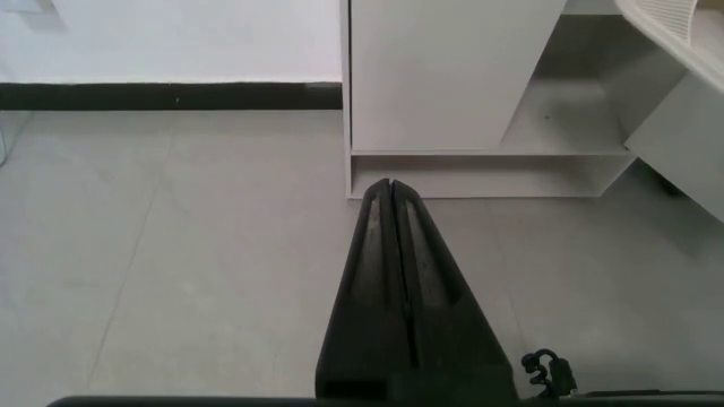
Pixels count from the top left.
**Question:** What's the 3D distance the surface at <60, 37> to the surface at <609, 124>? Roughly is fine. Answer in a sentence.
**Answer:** In the real scene, the surface at <60, 37> and the surface at <609, 124> are separated by 36 inches, point to point.

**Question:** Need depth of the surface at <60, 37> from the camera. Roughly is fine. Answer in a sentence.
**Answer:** The camera sees the surface at <60, 37> at a depth of 24 inches.

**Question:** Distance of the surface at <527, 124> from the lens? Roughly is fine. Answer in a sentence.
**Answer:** From the lens, the surface at <527, 124> is about 22 inches away.

